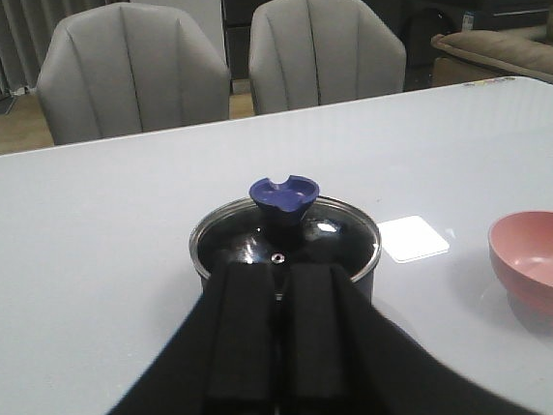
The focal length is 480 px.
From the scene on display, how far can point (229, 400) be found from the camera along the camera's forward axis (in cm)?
7.6

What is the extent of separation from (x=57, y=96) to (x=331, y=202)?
845mm

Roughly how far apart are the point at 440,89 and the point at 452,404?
1063 mm

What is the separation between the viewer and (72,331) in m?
0.473

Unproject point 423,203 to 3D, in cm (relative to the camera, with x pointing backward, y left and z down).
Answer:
(-63.8, -19.8, -0.5)

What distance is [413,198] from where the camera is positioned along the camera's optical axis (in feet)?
2.139

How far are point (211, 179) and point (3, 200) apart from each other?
0.296 metres

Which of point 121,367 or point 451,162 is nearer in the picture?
point 121,367

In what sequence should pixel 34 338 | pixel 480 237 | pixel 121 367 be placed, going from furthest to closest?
pixel 480 237
pixel 34 338
pixel 121 367

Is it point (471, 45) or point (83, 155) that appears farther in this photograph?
point (471, 45)

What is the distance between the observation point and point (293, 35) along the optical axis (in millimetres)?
1278

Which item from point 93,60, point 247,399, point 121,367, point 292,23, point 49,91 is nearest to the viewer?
point 247,399

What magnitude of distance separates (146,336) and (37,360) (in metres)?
0.096

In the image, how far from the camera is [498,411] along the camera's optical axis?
7.0cm

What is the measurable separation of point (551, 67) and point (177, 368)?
1672mm

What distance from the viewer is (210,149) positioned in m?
0.823

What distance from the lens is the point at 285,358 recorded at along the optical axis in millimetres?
95

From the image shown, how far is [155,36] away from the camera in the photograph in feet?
3.887

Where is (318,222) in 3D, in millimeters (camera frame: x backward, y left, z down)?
(-433, -38, 14)

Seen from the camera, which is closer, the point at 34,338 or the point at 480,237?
the point at 34,338

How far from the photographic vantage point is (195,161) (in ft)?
2.573

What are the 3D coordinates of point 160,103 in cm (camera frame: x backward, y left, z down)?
(-123.3, 30.2, -26.9)
